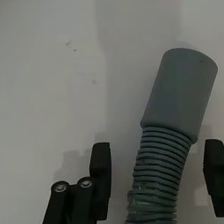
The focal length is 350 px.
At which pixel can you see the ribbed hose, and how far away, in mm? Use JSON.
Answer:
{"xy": [159, 177], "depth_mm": 152}

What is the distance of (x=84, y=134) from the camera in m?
0.171

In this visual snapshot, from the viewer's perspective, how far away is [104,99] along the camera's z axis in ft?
0.577

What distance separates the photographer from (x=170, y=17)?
0.190 metres

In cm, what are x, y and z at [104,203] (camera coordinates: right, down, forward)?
(-0.3, 4.0, 15.0)

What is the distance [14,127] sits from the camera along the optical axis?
17.3 cm

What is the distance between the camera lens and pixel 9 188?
0.538 ft

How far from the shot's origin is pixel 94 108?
0.175 meters

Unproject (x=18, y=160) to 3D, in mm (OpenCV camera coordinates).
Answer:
(-44, 23, 168)

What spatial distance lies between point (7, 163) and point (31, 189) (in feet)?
0.056

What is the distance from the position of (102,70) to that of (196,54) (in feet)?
0.169

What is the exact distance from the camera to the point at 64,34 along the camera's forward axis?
0.187 meters

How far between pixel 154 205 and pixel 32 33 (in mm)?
108

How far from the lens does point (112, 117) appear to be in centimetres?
17.3

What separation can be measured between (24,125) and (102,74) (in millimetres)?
46
